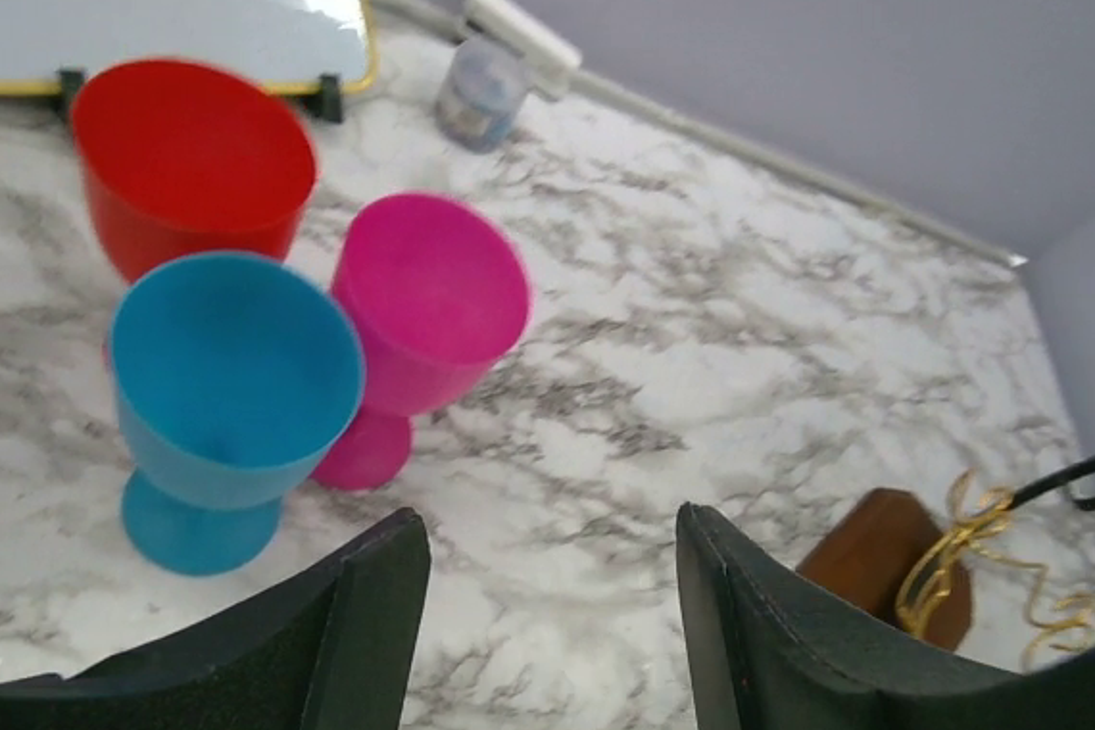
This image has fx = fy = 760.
[request] Confirm or deny: the small jar located at [485, 91] is wider than 3 centimetres.
[reply] Yes
[request] Looking at this photo, what's the depth of the small jar located at [485, 91]? In cm, please. Answer in a sentence.
[reply] It's 53.9 centimetres away.
[request] Measure the width of the red bowl located at [198, 162] from the image. In cm, please. Answer in a sentence.
[reply] It's about 8.3 centimetres across.
[request] Please tell me the depth of the red bowl located at [198, 162] as seen from the camera. In cm, please. Answer in a sentence.
[reply] The depth is 31.2 centimetres.
